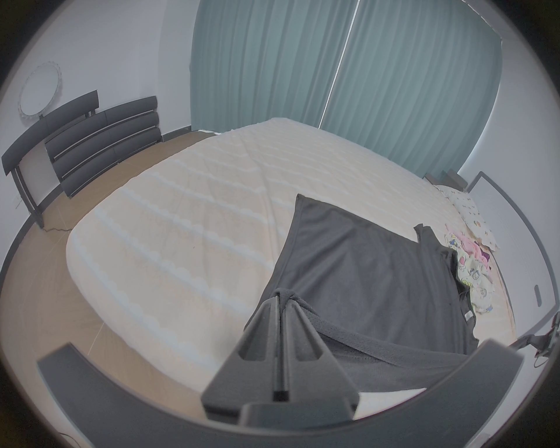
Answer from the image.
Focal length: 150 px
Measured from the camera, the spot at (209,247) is 22 cm away.
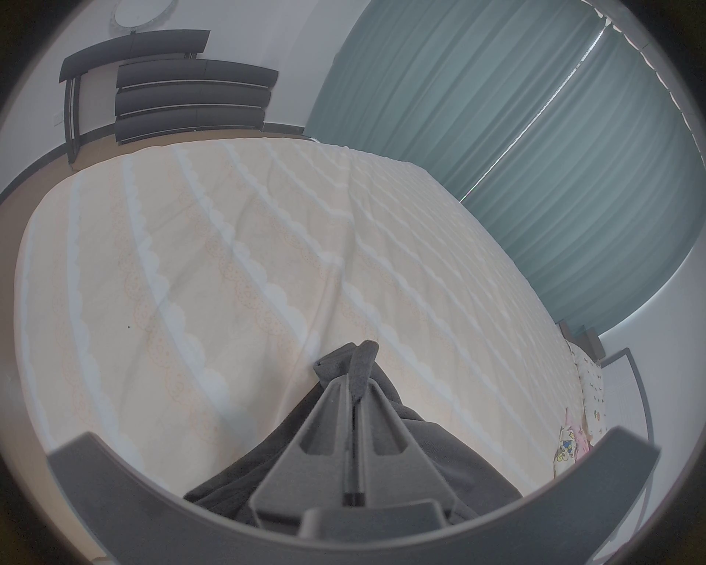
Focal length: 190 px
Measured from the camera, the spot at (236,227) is 18 cm away.
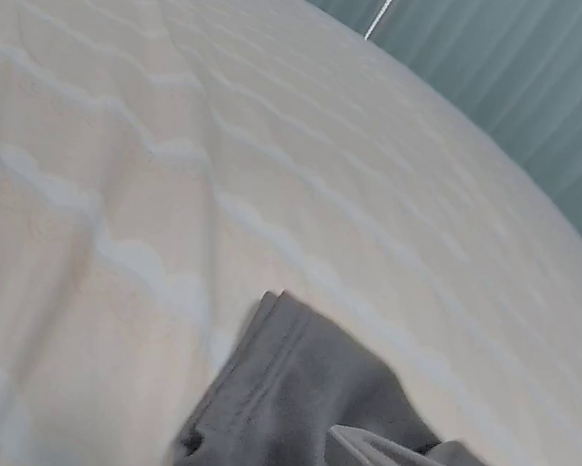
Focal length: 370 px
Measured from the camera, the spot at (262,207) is 22 cm away.
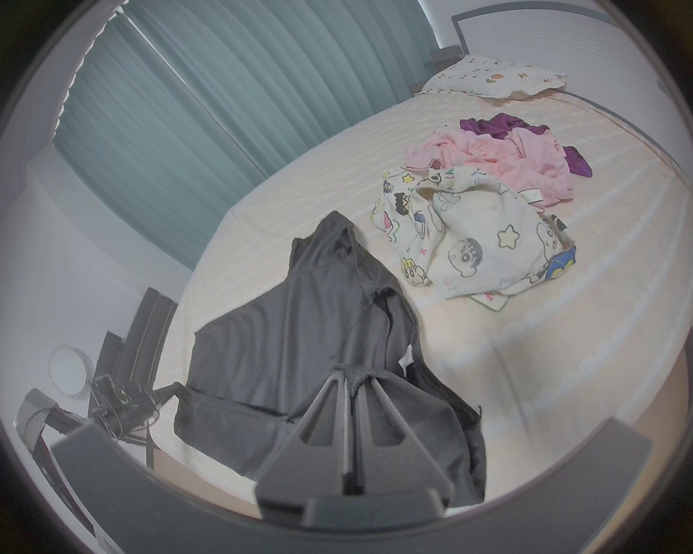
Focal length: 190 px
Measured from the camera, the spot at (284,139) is 119 cm away.
